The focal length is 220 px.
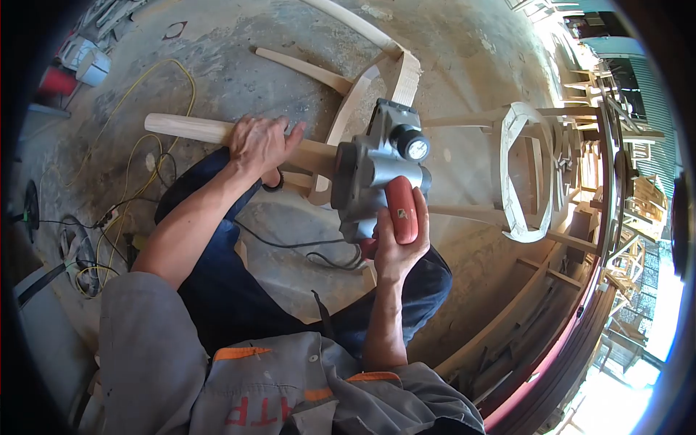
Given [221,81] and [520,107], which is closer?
[520,107]

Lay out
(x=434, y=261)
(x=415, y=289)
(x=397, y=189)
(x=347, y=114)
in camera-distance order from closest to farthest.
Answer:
(x=397, y=189) → (x=415, y=289) → (x=434, y=261) → (x=347, y=114)

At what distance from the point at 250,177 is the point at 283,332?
1.112 feet

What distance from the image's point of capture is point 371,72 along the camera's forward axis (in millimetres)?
611

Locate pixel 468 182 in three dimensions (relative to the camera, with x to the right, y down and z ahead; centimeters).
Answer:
(64.5, -24.4, 105.3)

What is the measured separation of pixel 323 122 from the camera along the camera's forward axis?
78.3cm

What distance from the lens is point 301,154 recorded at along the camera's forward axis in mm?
348

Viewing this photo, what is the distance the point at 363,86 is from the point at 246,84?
0.441 m

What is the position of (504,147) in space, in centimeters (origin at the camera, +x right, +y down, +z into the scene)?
(45.8, -23.4, 50.3)

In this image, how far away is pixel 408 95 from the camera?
1.171 feet

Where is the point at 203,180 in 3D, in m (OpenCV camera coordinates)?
(-0.220, -0.073, 0.283)

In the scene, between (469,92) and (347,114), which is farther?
(469,92)

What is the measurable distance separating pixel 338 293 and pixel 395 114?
794mm

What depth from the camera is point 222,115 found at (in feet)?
2.184

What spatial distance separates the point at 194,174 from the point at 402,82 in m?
0.409

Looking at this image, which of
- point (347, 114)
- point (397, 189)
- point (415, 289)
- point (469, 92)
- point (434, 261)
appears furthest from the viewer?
point (469, 92)

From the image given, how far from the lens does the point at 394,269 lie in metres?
0.314

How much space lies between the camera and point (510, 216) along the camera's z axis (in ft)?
1.876

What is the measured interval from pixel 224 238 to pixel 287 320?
0.776 ft

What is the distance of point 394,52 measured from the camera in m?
0.367

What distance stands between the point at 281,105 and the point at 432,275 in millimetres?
768

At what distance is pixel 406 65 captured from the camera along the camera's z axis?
1.145 ft
